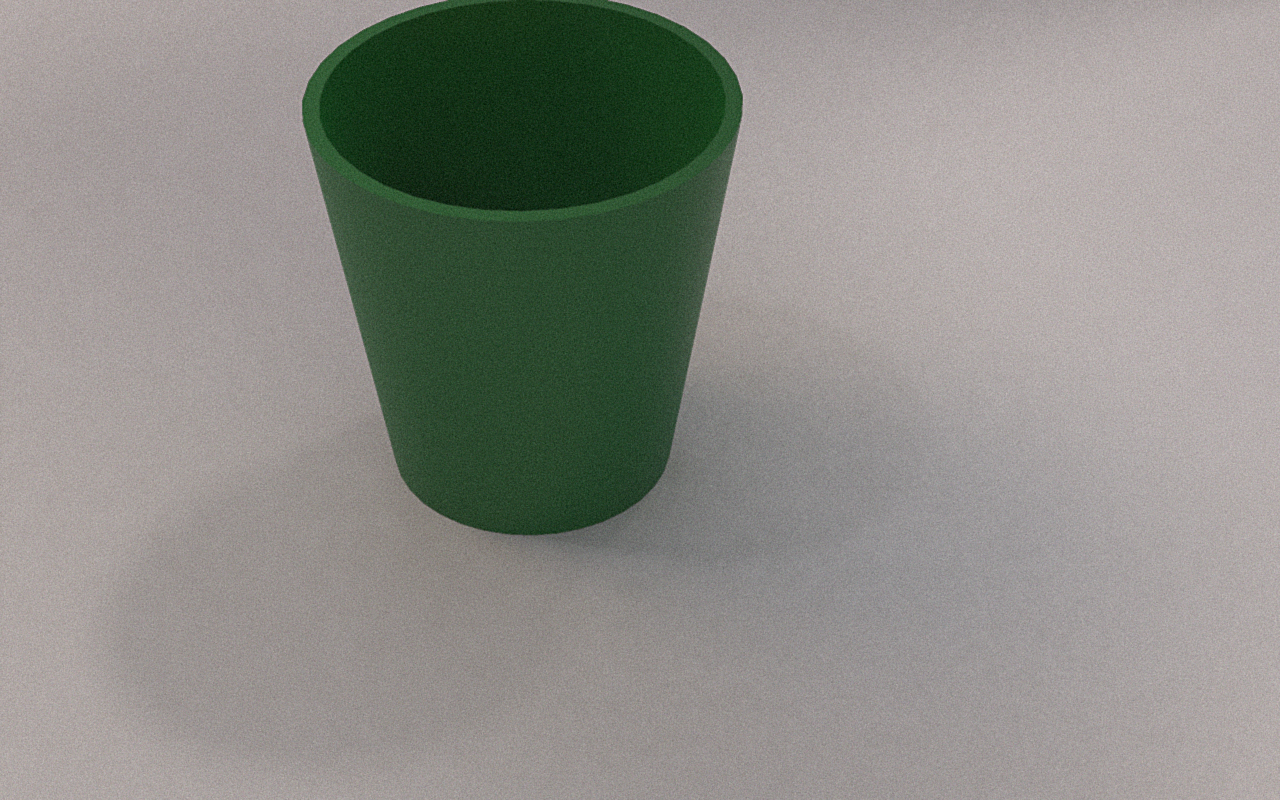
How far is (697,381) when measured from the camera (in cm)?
47.0

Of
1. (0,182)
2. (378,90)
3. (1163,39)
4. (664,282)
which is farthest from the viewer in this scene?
(1163,39)

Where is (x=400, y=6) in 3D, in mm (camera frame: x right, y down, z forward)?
(-61, -101, 592)

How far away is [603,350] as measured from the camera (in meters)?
0.402

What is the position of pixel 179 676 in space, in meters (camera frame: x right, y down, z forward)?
(-0.080, 0.048, 0.404)

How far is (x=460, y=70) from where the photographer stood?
0.437 m

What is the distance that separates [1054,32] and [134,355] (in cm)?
24.9

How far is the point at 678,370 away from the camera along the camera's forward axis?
42.5 centimetres

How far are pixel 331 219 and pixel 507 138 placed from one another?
5.4cm

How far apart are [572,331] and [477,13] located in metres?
0.074

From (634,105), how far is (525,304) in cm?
6.5

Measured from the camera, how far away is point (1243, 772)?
38.8 centimetres

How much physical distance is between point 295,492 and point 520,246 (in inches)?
3.51

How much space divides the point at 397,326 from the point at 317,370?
73 millimetres

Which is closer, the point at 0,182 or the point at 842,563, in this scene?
the point at 842,563

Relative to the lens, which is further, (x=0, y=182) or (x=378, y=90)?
(x=0, y=182)

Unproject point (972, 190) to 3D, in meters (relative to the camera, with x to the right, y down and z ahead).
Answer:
(0.076, -0.048, 0.527)

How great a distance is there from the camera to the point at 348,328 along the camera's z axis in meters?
0.484

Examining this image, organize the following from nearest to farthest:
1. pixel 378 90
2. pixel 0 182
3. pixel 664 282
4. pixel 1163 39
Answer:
1. pixel 664 282
2. pixel 378 90
3. pixel 0 182
4. pixel 1163 39

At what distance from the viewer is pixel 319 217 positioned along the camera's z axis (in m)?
0.516

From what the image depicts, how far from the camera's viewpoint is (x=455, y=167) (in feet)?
1.463

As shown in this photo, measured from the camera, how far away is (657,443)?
43.4cm
